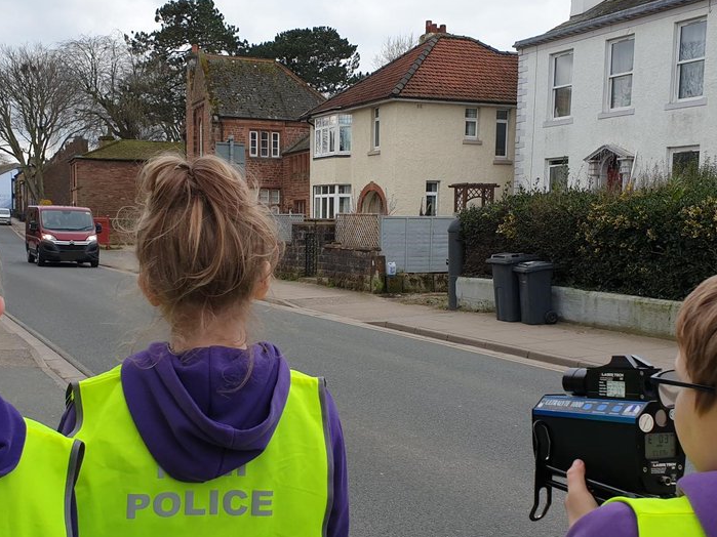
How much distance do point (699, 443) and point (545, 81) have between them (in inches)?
984

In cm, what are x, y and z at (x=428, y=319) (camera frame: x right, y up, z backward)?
(127, -93, -1632)

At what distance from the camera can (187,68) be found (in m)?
52.9

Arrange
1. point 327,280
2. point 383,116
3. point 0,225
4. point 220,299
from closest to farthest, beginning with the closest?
point 220,299 → point 327,280 → point 383,116 → point 0,225

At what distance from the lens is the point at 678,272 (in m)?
13.5

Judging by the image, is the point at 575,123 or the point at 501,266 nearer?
the point at 501,266

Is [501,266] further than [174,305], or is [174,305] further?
[501,266]

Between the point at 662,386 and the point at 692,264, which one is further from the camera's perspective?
the point at 692,264

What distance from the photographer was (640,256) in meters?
14.2

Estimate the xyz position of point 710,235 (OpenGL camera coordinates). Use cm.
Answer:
(510, 48, -1309)

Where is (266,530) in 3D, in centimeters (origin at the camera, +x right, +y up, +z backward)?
(-18, -51, -171)

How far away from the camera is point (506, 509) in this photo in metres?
5.56

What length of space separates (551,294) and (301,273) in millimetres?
11426

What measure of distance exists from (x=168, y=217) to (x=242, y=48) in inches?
2727

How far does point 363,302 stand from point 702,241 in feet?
26.5

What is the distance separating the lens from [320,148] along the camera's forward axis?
36702 mm

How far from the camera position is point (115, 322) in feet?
48.8

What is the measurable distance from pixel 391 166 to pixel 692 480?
100 feet

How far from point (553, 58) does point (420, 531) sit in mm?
21879

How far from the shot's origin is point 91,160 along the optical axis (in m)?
54.8

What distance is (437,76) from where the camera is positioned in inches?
1262

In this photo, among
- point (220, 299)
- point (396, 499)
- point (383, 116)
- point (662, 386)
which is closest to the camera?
point (662, 386)

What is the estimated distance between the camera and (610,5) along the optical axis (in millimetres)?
24744
